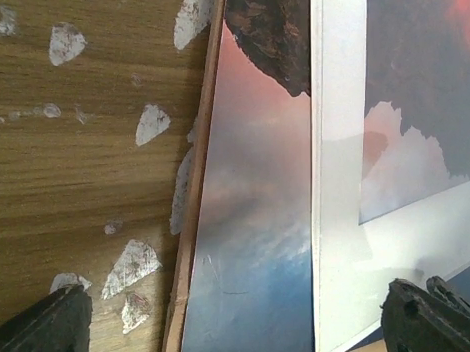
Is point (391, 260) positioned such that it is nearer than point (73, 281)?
No

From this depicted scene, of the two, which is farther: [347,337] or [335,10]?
[347,337]

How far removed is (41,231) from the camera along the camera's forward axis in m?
0.089

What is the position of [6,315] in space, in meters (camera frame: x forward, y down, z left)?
(0.088, 0.031, 0.051)

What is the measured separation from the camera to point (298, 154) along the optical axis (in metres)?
0.127

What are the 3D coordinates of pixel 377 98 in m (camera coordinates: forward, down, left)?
(0.147, -0.029, -0.054)

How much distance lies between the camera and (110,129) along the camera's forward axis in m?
0.095

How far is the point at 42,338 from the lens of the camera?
0.071 m

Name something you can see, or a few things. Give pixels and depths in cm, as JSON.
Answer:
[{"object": "mat", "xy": [340, 223], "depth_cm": 14.6}, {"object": "brown backing board", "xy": [190, 253], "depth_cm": 11.0}]

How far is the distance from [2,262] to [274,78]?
85 millimetres

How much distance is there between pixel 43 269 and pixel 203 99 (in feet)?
0.188

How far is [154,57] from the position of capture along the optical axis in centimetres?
9.8

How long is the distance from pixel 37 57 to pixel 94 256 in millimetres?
48

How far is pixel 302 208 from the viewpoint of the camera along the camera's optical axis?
5.21 inches

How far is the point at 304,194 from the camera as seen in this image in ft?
0.433

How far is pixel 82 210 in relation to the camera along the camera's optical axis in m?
0.094

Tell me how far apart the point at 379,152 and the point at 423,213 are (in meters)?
0.050

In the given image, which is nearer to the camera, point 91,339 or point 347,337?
point 91,339
